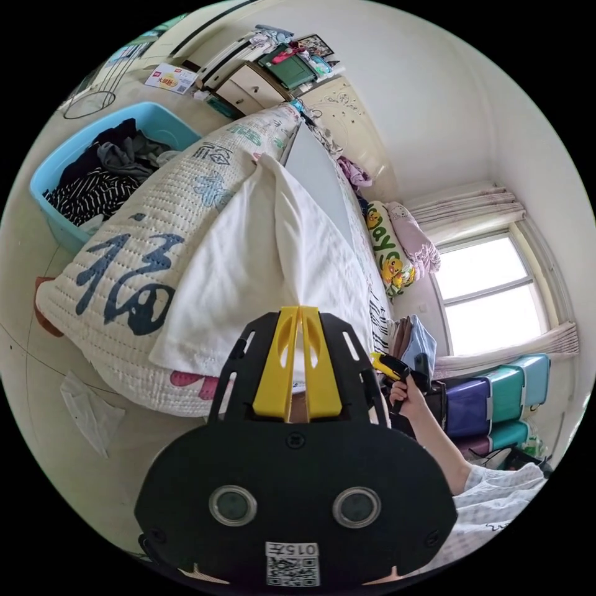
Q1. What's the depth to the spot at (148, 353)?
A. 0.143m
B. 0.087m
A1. B

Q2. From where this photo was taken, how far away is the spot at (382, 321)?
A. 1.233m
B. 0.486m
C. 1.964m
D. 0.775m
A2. D

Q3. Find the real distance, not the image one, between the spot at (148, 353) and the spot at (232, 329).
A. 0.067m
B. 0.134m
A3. A

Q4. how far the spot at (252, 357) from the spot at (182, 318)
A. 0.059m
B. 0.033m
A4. A

